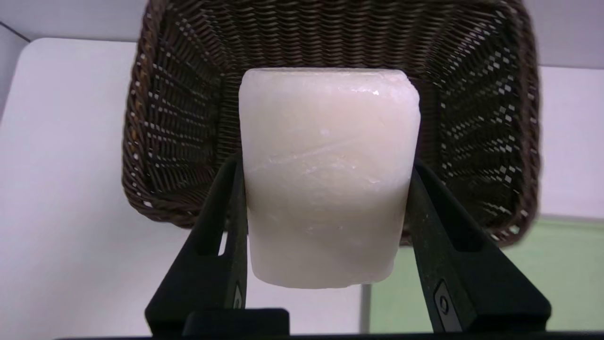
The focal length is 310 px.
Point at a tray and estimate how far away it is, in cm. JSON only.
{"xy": [543, 269], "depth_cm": 28.7}
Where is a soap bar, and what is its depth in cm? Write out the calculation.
Location: (327, 174)
Edges: (244, 178), (410, 178)
Size in the image = 410 − 244 = 166 px
True size ≈ 6.3 cm
Distance = focal length × true size ÷ size in the image = 310 × 6.3 ÷ 166 = 11.8 cm
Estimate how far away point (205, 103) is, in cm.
30.5
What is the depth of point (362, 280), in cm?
13.1
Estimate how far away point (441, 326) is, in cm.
8.6
